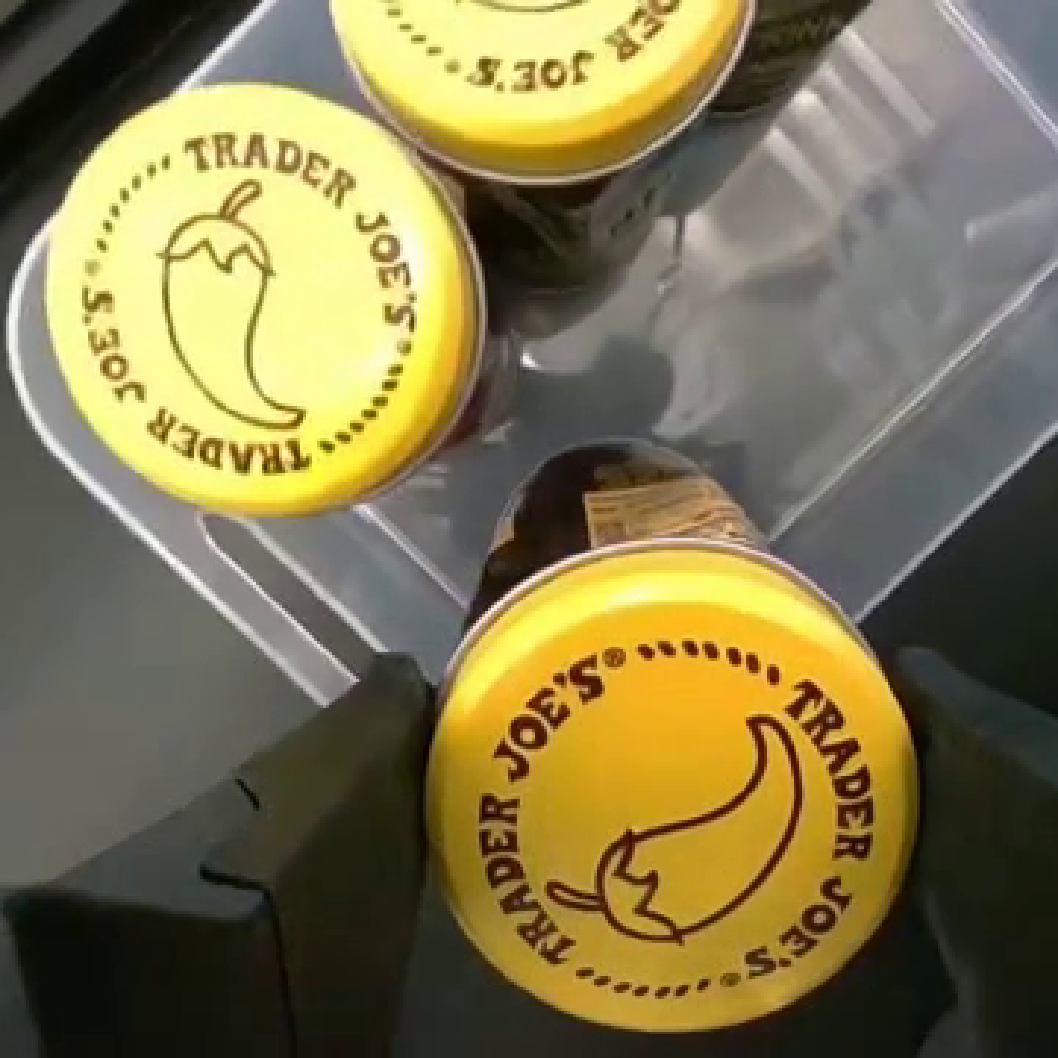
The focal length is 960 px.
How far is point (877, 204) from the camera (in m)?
0.211
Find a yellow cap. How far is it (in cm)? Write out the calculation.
Location: (268, 324)
Edge pixels: (48, 299), (480, 299)
Apparent size = 480 - 48 = 432 px
Physical size ≈ 4.3 cm
Distance = focal length · physical size / apparent size = 960 · 4.3 / 432 = 9.6 cm
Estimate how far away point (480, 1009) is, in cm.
23.8
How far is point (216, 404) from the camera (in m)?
0.095
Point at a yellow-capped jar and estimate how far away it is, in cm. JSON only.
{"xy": [548, 92], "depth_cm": 9.2}
